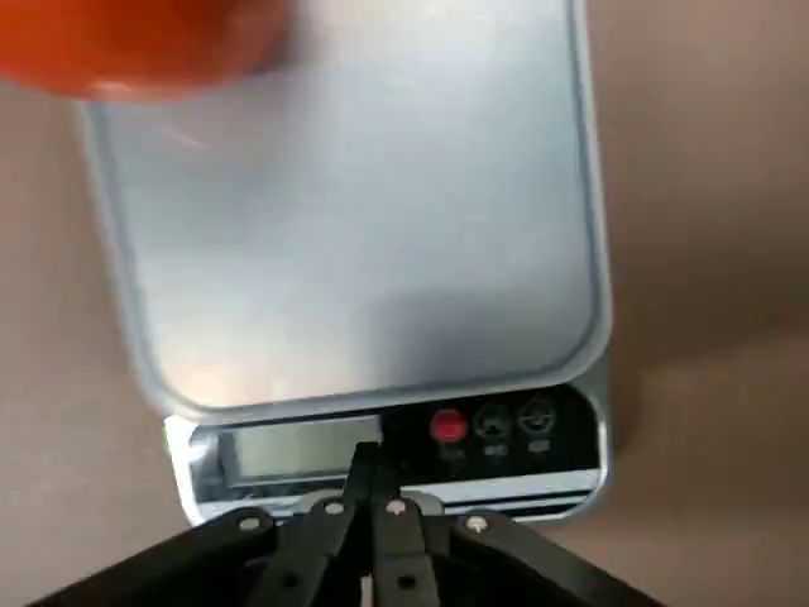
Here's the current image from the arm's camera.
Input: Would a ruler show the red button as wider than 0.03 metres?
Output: no
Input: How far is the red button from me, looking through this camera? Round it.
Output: ~0.17 metres
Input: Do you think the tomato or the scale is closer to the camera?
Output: the tomato
